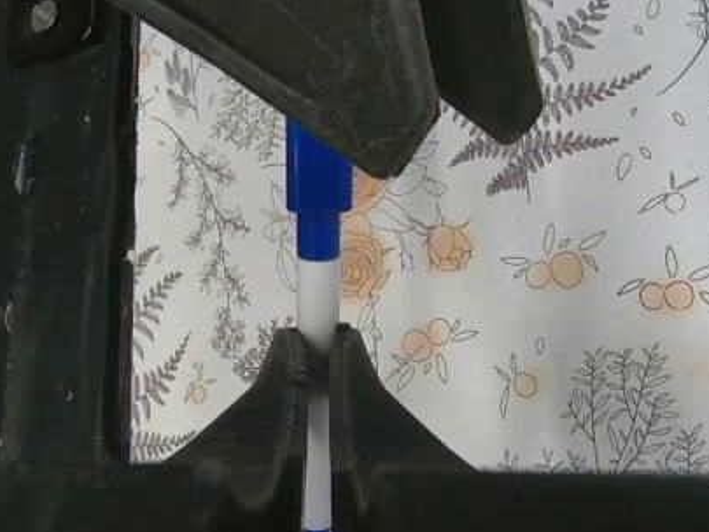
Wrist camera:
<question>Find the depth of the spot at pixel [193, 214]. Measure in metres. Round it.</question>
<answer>Its depth is about 0.32 m.</answer>
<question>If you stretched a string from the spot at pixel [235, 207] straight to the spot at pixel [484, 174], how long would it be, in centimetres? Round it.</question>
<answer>Close to 11 cm.</answer>
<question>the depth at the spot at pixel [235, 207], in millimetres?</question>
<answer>Estimated at 308 mm.</answer>
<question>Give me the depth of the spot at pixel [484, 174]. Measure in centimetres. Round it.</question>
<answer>I'd estimate 26 cm.</answer>
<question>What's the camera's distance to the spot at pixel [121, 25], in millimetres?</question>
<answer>The depth is 366 mm.</answer>
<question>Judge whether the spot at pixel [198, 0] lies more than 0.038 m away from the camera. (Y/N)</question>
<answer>Y</answer>
